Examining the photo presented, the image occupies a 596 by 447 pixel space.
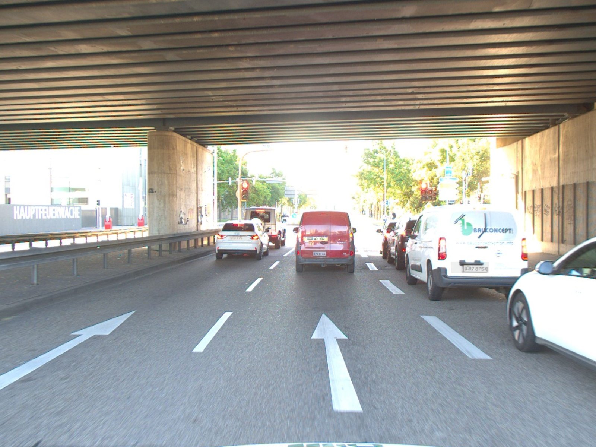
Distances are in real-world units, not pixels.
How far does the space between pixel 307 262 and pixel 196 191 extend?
12844mm

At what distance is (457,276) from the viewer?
11219 mm

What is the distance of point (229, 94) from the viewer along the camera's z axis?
18.2 metres

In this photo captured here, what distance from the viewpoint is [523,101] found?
20.1 metres

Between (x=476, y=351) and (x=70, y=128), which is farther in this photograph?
(x=70, y=128)

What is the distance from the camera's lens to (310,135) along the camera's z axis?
93.4 ft

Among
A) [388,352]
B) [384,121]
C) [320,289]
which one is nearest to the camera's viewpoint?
[388,352]

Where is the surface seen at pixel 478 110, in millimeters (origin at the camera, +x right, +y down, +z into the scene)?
(6956, -4140, 23112)

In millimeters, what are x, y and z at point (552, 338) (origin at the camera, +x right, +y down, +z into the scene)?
(2833, 1217, 6683)

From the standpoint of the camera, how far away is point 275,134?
93.4ft

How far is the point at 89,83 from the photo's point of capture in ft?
54.9

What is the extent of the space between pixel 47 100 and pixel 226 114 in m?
6.09

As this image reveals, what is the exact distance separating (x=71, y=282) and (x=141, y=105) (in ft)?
30.5

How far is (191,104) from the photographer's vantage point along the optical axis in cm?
2033

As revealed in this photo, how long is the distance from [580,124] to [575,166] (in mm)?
1407

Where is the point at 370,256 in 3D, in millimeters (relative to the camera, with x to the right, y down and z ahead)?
(3028, 1305, 24946)

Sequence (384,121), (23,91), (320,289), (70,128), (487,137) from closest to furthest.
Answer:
(320,289)
(23,91)
(384,121)
(70,128)
(487,137)

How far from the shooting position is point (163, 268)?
59.4 feet

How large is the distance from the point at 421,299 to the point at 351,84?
24.4 ft

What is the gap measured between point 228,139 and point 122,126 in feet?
19.3

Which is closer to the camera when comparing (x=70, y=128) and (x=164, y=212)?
(x=164, y=212)

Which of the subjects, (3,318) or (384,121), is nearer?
(3,318)

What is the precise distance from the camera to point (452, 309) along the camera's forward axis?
10898 mm
